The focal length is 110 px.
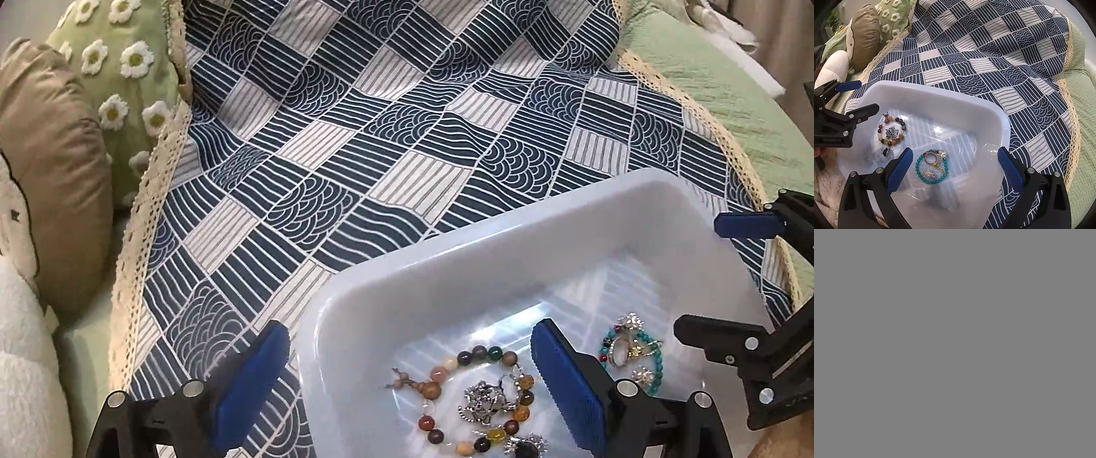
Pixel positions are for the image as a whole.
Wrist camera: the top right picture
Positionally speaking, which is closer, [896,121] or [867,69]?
[896,121]

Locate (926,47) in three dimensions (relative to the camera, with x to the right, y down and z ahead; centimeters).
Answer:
(-12.2, -30.7, 39.2)

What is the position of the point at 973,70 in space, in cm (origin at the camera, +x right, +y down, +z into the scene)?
(5.6, -14.0, 29.6)

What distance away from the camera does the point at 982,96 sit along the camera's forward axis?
9.64 inches

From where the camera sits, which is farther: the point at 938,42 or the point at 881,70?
the point at 938,42

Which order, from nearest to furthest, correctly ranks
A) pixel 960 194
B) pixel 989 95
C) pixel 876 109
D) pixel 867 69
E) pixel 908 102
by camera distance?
1. pixel 876 109
2. pixel 960 194
3. pixel 908 102
4. pixel 989 95
5. pixel 867 69

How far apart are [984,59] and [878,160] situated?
1.382 ft

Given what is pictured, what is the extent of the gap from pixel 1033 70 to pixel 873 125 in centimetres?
53.8

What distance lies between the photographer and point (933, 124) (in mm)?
212

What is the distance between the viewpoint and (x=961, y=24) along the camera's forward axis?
12.15 inches

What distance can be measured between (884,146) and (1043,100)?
0.400m

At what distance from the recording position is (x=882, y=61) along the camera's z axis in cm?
34.5

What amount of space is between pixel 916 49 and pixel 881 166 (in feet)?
1.527

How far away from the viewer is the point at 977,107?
14.9 centimetres

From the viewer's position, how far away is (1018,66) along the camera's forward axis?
291 mm

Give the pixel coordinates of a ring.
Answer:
(929, 157)

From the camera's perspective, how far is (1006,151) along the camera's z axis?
0.093 m

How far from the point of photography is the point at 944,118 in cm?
19.4
